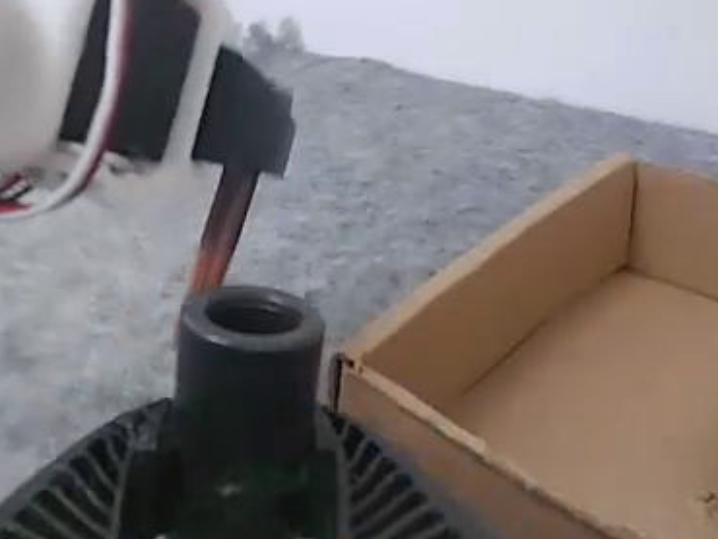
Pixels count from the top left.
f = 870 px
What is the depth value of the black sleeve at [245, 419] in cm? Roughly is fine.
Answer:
11cm.
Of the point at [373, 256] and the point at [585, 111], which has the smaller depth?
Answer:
The point at [373, 256].
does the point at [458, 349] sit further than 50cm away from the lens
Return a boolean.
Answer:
False
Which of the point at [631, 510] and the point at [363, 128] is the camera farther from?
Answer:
The point at [363, 128].
